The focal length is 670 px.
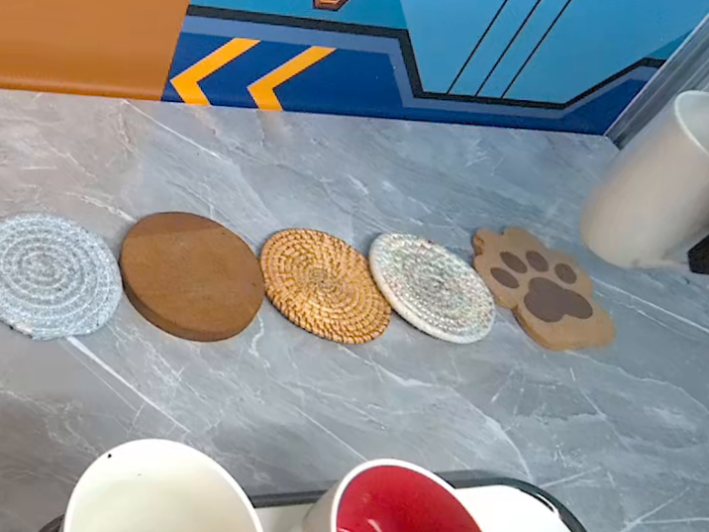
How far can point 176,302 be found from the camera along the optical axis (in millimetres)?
454

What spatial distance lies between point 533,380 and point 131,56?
1.380ft

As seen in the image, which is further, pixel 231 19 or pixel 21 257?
pixel 231 19

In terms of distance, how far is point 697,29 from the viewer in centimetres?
90.6

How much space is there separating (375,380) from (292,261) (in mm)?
106

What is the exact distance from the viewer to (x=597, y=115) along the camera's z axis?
0.95 m

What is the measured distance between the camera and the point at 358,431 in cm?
47.6

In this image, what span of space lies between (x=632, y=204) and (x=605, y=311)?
0.16 m

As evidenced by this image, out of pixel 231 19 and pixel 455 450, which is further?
pixel 231 19

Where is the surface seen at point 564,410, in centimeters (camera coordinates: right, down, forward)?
(14.1, 10.0, 58.2)

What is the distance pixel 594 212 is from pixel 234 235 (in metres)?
0.26

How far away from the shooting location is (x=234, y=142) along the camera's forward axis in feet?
2.04

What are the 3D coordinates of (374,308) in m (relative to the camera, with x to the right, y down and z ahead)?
(0.009, 0.030, 0.551)

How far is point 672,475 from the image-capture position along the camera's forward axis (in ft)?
1.93

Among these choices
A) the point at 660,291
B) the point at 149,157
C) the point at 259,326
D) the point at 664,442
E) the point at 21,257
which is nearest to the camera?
the point at 21,257

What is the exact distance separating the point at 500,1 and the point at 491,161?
0.15 metres

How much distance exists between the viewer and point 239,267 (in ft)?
1.66

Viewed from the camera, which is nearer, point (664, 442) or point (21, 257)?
point (21, 257)

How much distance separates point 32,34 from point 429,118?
459 millimetres

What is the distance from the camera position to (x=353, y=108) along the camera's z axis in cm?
77.2

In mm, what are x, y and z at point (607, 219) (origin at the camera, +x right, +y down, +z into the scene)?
(161, -30, 563)

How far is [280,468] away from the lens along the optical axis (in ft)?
1.40

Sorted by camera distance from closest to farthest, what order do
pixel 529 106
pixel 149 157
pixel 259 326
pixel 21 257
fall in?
pixel 21 257 → pixel 259 326 → pixel 149 157 → pixel 529 106
